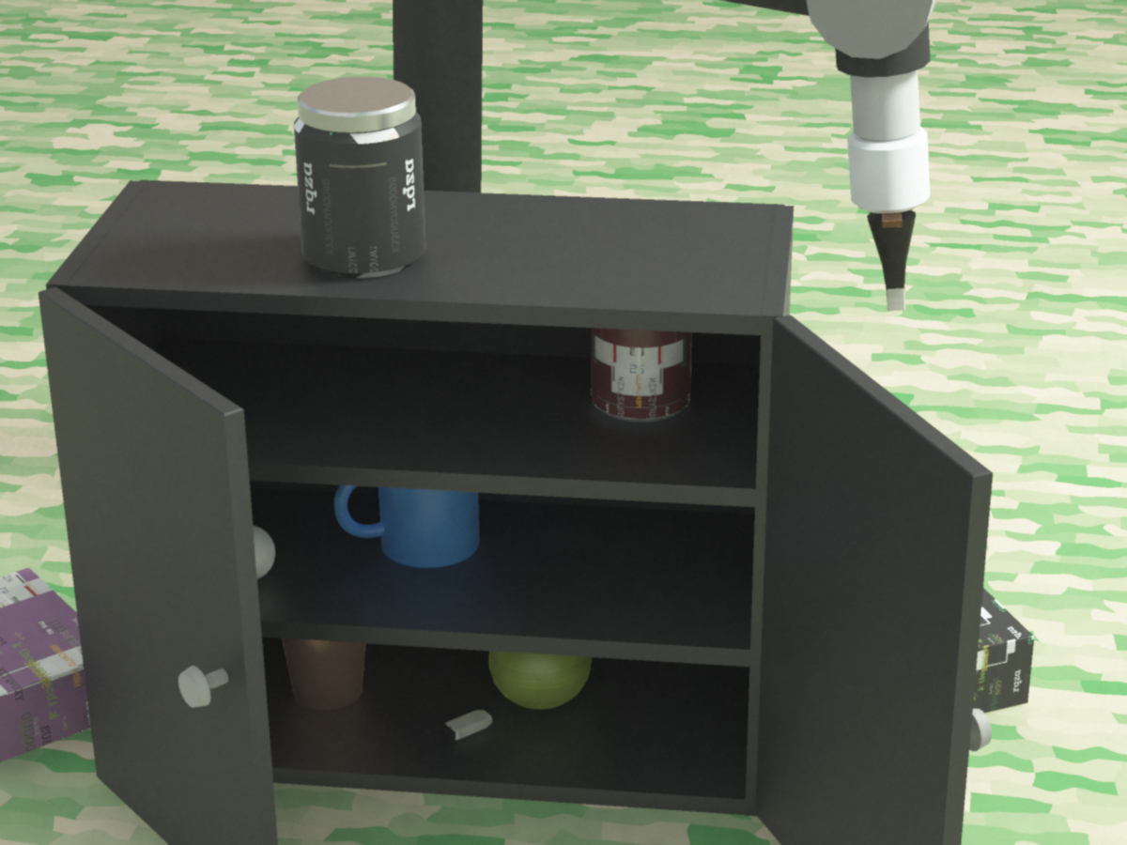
<question>In terms of depth, which comes first from the camera: the plug @ (466, 725) or the spot at pixel (1021, 239)?
(1) the spot at pixel (1021, 239) (2) the plug @ (466, 725)</question>
<answer>2</answer>
<question>I want to know how far the plug @ (466, 725) is from the jar @ (360, 176).
(1) 0.17 m (2) 0.28 m (3) 0.47 m</question>
<answer>3</answer>
<question>Guess how far the jar @ (360, 176) is from the lens.
(1) 1.57 m (2) 3.06 m</question>
<answer>1</answer>
<question>What depth does the camera see the spot at pixel (366, 593) at?
(1) 4.53 m (2) 1.74 m (3) 1.08 m (4) 2.81 m</question>
<answer>2</answer>
<question>Would you say the spot at pixel (340, 110) lies more than 2.2 m from where the camera is?
(1) No (2) Yes</question>
<answer>1</answer>
<question>please estimate depth for the spot at pixel (443, 782)
(1) 1.04 m (2) 0.62 m (3) 0.36 m (4) 1.76 m</question>
<answer>4</answer>
<question>camera distance: the spot at pixel (203, 649) less than the spot at pixel (50, 443)?
(1) Yes (2) No</question>
<answer>1</answer>
<question>how far the spot at pixel (366, 593) from the spot at pixel (1021, 239)
(1) 0.42 m (2) 0.73 m (3) 1.26 m (4) 2.16 m</question>
<answer>3</answer>
